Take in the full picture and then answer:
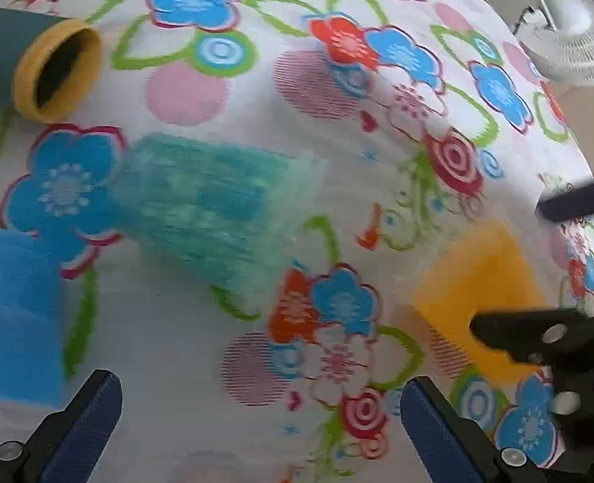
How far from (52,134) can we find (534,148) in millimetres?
392

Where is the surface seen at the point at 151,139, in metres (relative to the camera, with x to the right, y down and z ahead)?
(-0.063, -0.046, 0.150)

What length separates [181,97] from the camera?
0.696 feet

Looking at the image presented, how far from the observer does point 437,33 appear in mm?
307

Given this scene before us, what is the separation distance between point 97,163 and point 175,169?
0.273ft

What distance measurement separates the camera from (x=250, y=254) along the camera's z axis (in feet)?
0.430

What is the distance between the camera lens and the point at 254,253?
131mm

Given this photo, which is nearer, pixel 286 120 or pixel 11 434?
pixel 11 434

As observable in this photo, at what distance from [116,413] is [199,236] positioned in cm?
7.0

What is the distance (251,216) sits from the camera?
131 millimetres

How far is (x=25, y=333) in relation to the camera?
0.369 ft

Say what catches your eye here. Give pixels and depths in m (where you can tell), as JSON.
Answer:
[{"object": "flowered tablecloth", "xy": [255, 30], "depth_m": 0.245}, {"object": "orange cup", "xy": [476, 291]}, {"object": "teal cup", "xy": [212, 206], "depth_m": 0.133}]

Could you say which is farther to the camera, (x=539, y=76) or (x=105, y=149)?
(x=539, y=76)

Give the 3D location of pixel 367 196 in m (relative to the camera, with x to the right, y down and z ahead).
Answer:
(0.044, -0.028, 0.225)

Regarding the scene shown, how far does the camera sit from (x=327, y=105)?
238mm

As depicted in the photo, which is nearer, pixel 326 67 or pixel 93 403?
pixel 93 403

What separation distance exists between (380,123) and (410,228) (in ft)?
0.252

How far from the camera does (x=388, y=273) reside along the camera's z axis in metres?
0.213
